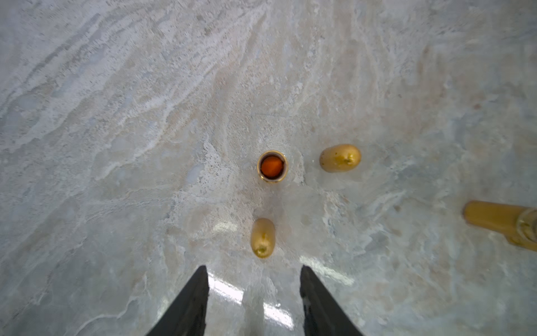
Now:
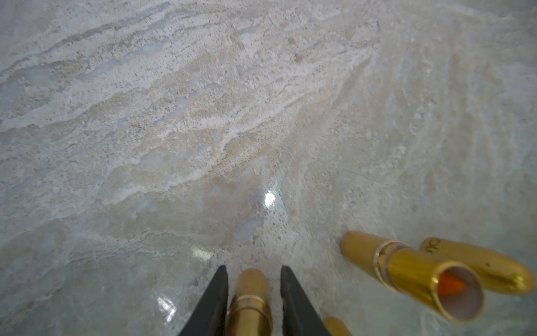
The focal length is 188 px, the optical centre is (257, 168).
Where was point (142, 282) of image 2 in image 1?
[134, 223]
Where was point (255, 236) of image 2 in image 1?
[200, 177]
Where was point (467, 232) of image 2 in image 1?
[355, 137]
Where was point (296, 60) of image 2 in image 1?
[206, 34]
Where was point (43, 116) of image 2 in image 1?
[39, 130]
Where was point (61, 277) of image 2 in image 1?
[84, 231]
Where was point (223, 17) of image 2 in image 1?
[142, 13]
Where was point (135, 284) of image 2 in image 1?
[130, 225]
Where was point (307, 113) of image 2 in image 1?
[221, 76]
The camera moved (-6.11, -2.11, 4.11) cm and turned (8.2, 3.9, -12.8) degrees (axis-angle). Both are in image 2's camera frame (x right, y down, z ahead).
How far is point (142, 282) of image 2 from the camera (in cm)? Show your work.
Match in image 1: (134, 223)
Lens distortion: small, but non-square pixels can throw off triangulation
Depth by eye ≈ 11.0 cm
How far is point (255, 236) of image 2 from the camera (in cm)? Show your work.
Match in image 1: (200, 177)
Lens distortion: small
Corrected for the turn = (200, 177) rotated by (-8.2, -3.9, 12.8) degrees = (181, 190)
Shift in x = 181 - 255 = -74 px
Pixels from centre = 181 - 257 = -76 px
Depth = (focal length * move right - pixels from centre * move ahead) / shift = (188 * (-6.11) - (-76) * 4.11) / (-74) = (-1148.68 - (-312.36)) / (-74) = -836.32 / (-74) = 11.3 cm
